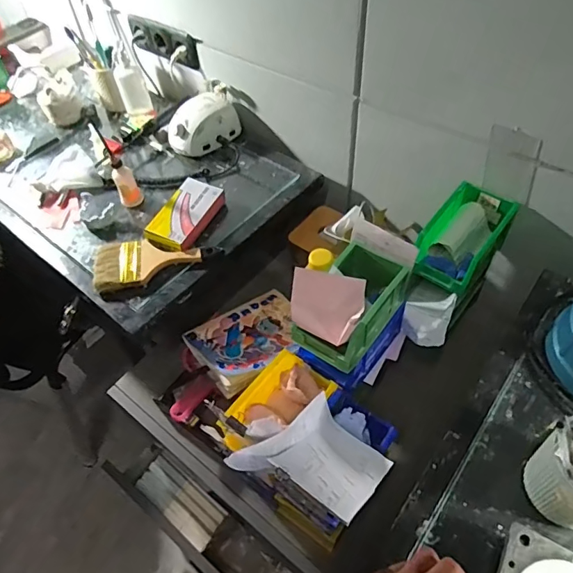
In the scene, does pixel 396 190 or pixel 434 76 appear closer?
pixel 434 76

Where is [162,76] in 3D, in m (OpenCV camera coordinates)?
(-0.298, -0.505, 1.132)

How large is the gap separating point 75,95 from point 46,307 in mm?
483

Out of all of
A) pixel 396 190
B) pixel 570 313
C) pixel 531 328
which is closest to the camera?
pixel 570 313

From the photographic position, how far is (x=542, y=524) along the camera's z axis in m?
0.540

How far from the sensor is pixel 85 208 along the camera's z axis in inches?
35.80

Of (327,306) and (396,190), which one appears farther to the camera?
(396,190)

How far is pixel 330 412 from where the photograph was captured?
665mm

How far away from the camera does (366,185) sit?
964 mm

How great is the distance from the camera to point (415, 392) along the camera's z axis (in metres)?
0.836

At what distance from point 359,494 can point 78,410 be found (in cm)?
107.6

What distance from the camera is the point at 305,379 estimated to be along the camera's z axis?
720mm

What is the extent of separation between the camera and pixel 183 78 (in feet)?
3.539

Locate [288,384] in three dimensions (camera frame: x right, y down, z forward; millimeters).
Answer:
(4, 142, 684)

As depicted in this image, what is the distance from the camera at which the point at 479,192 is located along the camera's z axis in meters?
0.787

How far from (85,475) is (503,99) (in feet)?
4.533

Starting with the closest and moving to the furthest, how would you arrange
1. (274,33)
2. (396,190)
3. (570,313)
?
(570,313) < (396,190) < (274,33)

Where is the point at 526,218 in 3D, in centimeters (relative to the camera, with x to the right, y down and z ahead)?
(43.8, -12.4, 86.0)

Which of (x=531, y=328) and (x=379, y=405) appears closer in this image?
(x=531, y=328)

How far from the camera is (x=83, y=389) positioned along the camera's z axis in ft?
6.226

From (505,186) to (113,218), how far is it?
68.4 cm

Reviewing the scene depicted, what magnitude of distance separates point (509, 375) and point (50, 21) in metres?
1.407

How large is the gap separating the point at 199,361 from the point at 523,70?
76.3 centimetres
